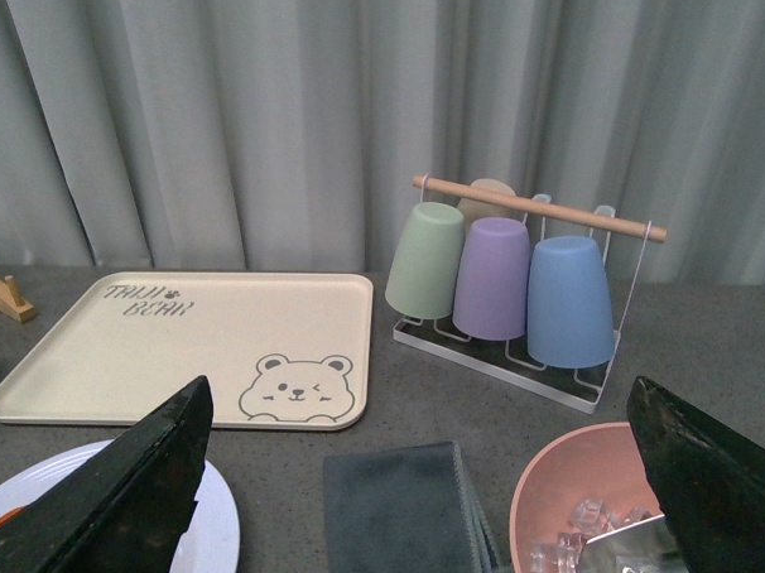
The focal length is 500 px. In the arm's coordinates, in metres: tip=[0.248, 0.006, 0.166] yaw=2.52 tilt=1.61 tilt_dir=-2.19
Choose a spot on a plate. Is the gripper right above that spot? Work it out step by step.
Plate: pixel (210, 544)
Spot straight below the gripper: below the image
Error right in the image ~ -0.129 m
Error up in the image ~ 0.142 m
Image right, in the arm's axes = (cos(yaw), sin(yaw)) = (cos(2.52), sin(2.52)) = (-0.813, 0.582)
Image up, in the arm's axes = (-sin(yaw), cos(yaw)) = (-0.582, -0.813)
Move = error right * image right + error up * image up = -0.129 * (-0.813, 0.582) + 0.142 * (-0.582, -0.813) = (0.022, -0.191) m
Target = tip + move = (0.248, 0.006) + (0.022, -0.191) = (0.270, -0.185) m
Distance to move = sqrt(0.022**2 + (-0.191)**2) = 0.192 m
Lined up (within 0.02 m)? 0.192 >= 0.02, so no
